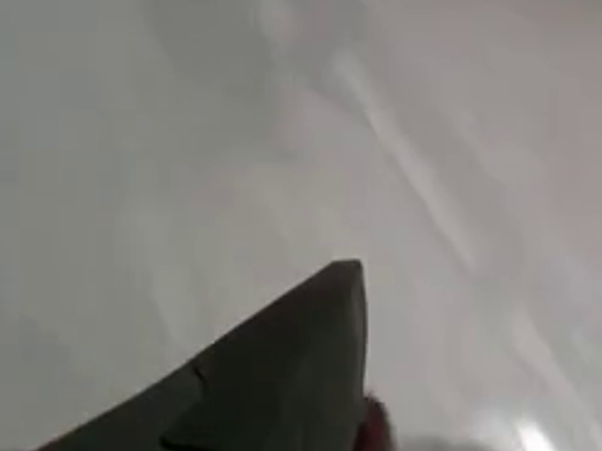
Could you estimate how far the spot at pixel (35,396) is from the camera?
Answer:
It's 332 millimetres away.
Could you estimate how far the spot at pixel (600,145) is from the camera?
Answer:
It's 355 millimetres away.
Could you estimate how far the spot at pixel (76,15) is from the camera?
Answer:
It's 465 millimetres away.
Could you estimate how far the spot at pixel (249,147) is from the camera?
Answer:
It's 388 millimetres away.
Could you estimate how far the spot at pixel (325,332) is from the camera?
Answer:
It's 86 millimetres away.
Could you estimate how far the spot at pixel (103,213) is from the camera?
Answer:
It's 380 millimetres away.
